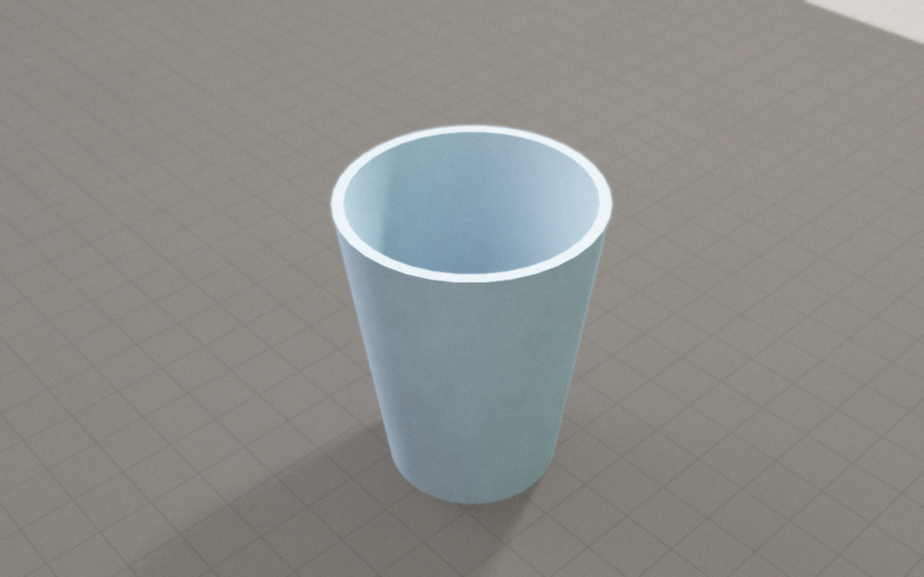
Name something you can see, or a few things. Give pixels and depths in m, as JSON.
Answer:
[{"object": "cup", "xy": [471, 335], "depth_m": 0.282}]

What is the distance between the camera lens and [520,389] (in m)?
0.301

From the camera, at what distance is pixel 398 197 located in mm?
326

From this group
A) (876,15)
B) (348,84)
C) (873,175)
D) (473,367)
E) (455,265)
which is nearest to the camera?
(473,367)

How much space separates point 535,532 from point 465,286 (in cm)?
9.3

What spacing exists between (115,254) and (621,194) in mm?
203

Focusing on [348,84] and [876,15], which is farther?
[876,15]

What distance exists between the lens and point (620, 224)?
44.6cm

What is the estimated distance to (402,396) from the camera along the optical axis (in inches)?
12.18

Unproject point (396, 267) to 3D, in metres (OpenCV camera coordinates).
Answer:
(-0.016, -0.005, 0.274)

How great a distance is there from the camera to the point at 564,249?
325 mm

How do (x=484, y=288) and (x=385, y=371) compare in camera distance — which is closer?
(x=484, y=288)

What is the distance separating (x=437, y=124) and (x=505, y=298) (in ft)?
0.815

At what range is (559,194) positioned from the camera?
32.1 cm

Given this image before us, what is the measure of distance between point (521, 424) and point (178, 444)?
11.4cm

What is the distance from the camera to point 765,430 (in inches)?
14.05

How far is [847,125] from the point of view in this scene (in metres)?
0.505

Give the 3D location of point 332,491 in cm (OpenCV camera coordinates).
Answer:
(-3.9, 6.1, 33.9)
